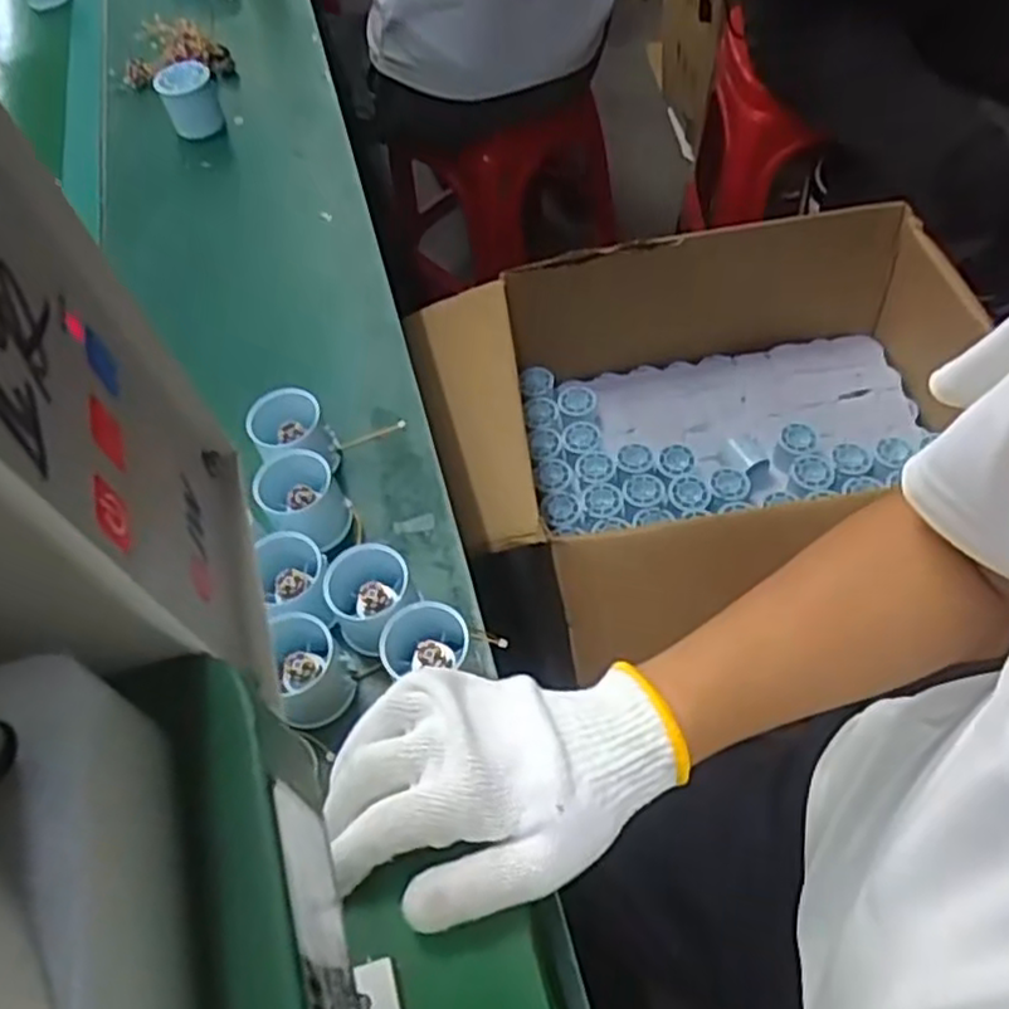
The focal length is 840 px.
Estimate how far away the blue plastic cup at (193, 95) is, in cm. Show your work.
Edge pixels: (174, 62), (211, 137)
True size: about 8.7 cm
Size in the image = sqrt((211 - 174)^2 + (137 - 62)^2) = 84 px
Distance from the camera = focal length * true size / size in the image = 840 * 8.7 / 84 = 87.0 cm
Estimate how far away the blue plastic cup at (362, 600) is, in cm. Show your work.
Edge pixels: (368, 543), (368, 657)
True size: about 7.2 cm
Size in the image = 657 - 543 = 114 px
Distance from the camera = focal length * true size / size in the image = 840 * 7.2 / 114 = 53.1 cm
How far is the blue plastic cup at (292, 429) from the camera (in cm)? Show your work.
Edge pixels: (247, 435), (335, 436)
True size: about 6.3 cm
Size in the image = sqrt((335 - 247)^2 + (436 - 435)^2) = 88 px
Distance from the camera = focal length * true size / size in the image = 840 * 6.3 / 88 = 60.1 cm
